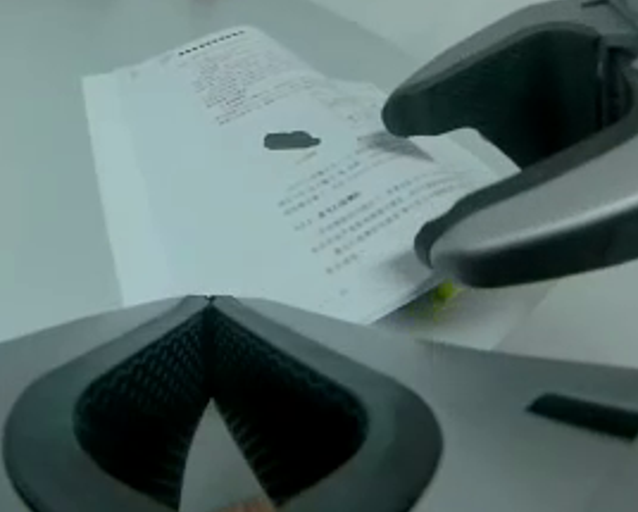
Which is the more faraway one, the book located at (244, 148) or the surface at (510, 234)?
Ranking the book located at (244, 148) and the surface at (510, 234) by depth, the farther comes out as the book located at (244, 148).
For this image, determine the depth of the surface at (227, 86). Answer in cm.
From the viewpoint of this photo, the surface at (227, 86) is 22 cm away.
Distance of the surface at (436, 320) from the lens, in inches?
The camera sees the surface at (436, 320) at a depth of 8 in.
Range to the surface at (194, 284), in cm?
Seen from the camera, the surface at (194, 284) lies at a depth of 15 cm.
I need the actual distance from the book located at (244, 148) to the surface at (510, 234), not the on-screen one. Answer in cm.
A string stretched from the book located at (244, 148) to the surface at (510, 234) would measure 14 cm.
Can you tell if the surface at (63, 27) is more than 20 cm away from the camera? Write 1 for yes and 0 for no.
1
